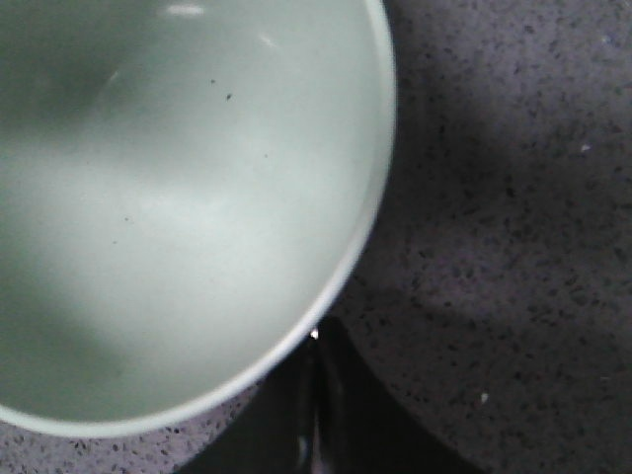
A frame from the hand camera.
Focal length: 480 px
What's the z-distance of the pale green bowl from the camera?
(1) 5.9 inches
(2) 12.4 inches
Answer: 1
